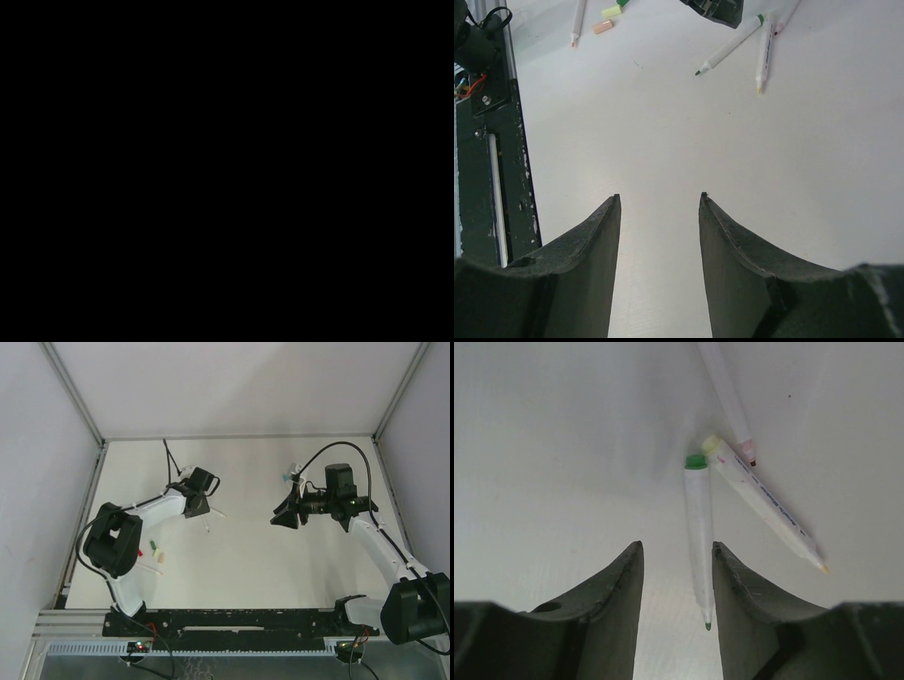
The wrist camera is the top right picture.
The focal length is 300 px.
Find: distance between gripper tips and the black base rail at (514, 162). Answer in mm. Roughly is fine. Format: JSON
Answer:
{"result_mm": 357}
